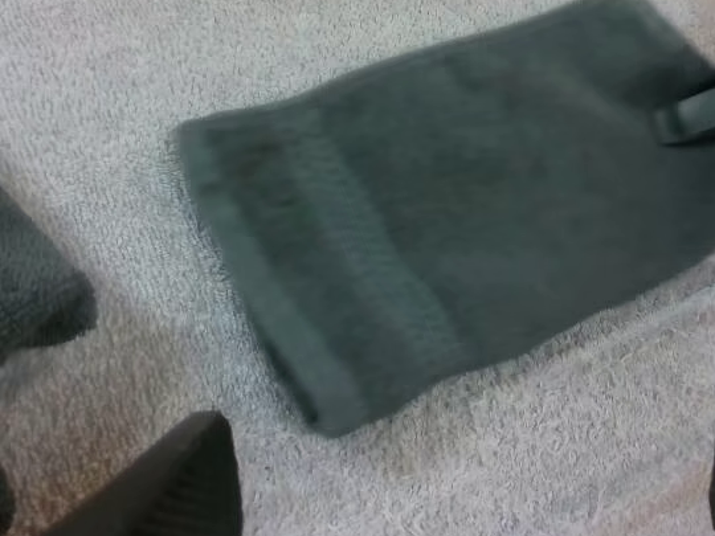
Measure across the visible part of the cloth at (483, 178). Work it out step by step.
Physical size ≈ 14.2 cm
Endpoints: (426, 51), (555, 334)
Apparent size = √((555 - 426)² + (334 - 51)²) = 311 px
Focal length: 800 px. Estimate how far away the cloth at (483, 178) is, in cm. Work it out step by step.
Depth = focal length × physical size / apparent size = 800 × 14.2 / 311 = 36.5 cm
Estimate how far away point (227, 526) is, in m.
0.095
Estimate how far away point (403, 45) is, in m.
0.368
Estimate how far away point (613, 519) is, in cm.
34.0
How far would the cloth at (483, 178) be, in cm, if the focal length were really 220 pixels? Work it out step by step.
Depth = focal length × physical size / apparent size = 220 × 14.2 / 311 = 10.0 cm
